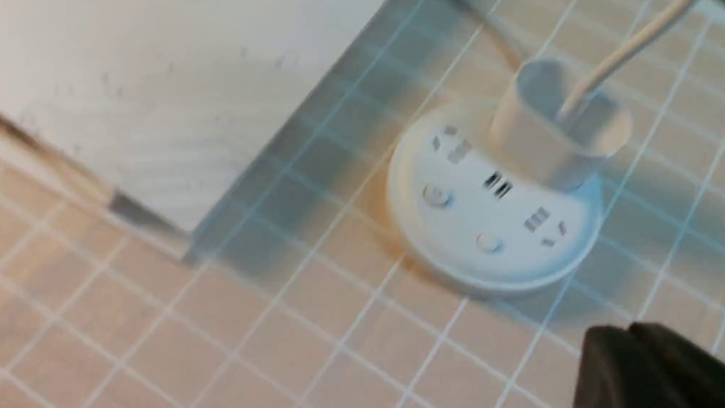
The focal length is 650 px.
Q1. Is the point at (535, 230) out past 30 in from the camera? Answer yes or no.
A1. no

Q2. How far is the point at (152, 34) from where the picture was taken?
A2. The point at (152, 34) sits about 16.0 in away.

Q3. Who's farther from the camera here, the point at (342, 146) or the point at (603, 105)?
A3. It would be the point at (342, 146).

Q4. What's the camera's distance to the point at (474, 304)?
A4. It's about 15.7 in away.

